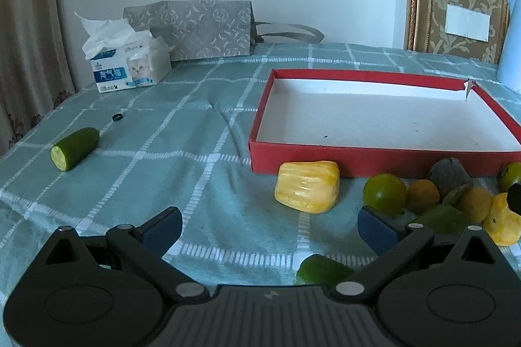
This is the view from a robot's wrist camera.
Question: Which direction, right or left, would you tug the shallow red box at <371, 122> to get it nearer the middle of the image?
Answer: left

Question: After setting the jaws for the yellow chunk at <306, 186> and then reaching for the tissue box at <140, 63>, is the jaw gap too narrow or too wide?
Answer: too narrow

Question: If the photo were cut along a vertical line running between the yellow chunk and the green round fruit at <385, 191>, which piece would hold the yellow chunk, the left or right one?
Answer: left

